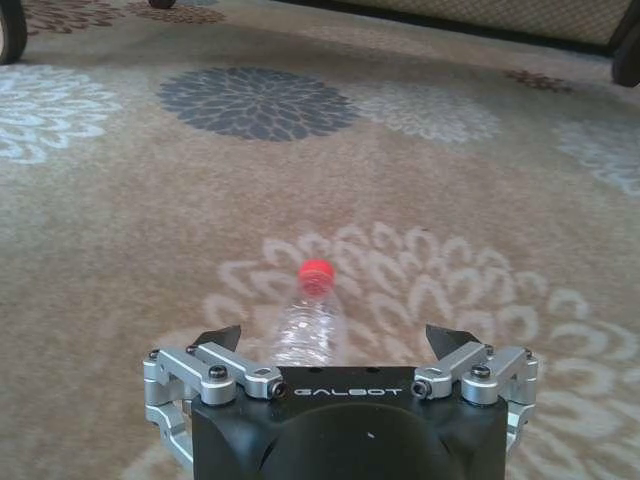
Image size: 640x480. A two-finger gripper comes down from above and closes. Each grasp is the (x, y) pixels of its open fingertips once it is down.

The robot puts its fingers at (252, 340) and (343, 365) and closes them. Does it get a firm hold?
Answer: No

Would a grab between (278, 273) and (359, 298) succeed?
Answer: Yes

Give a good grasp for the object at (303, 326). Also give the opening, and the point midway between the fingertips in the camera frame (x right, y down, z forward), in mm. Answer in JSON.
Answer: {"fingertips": [[274, 285], [356, 306]], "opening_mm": 77, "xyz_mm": [0, 49, 357]}

